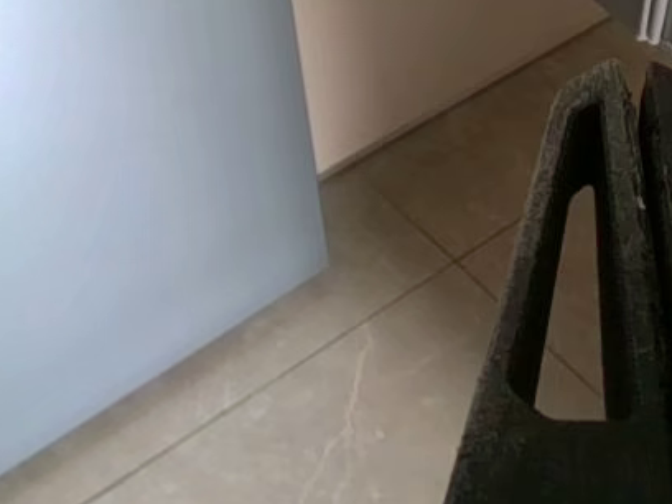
please estimate depth for the point at (516, 56)
1) 70cm
2) 153cm
2
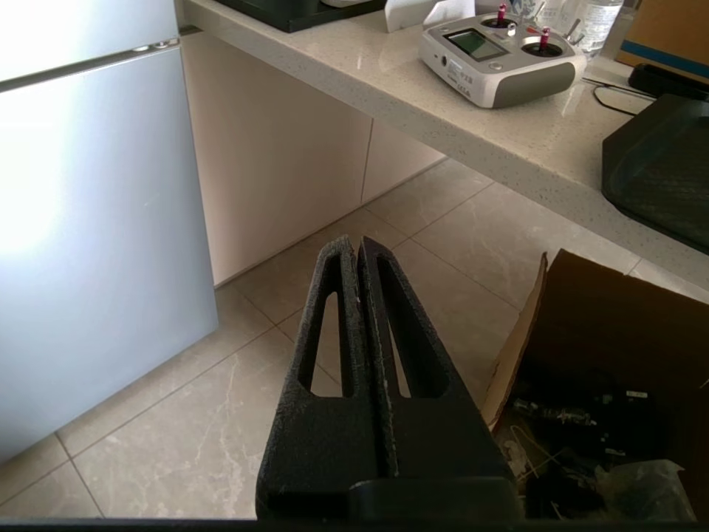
please estimate depth for the open cardboard box at (623, 347)
1) 57cm
2) 123cm
3) 12cm
4) 26cm
2
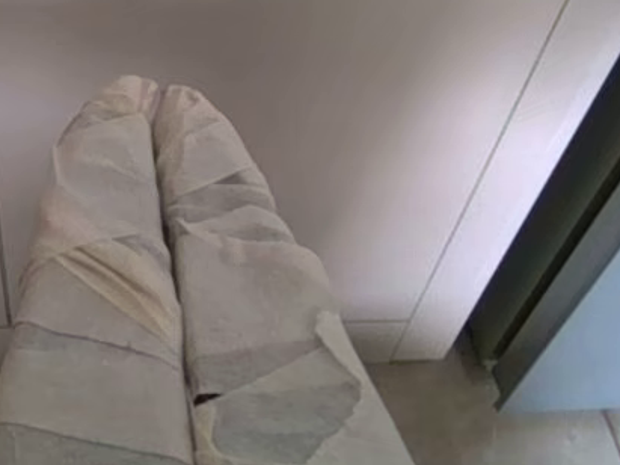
please estimate depth for the point at (596, 0)
1) 39cm
2) 85cm
2
